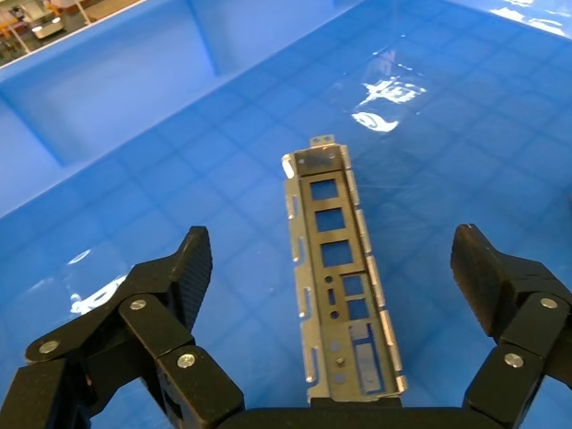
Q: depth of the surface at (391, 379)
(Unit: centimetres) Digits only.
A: 16
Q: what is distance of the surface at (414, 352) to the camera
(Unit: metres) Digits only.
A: 0.17
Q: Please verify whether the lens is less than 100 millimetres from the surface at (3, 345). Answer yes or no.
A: no
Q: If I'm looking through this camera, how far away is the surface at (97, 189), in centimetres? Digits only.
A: 27
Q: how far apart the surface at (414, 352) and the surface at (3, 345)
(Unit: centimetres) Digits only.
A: 21
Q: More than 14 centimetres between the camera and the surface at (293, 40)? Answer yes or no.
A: yes
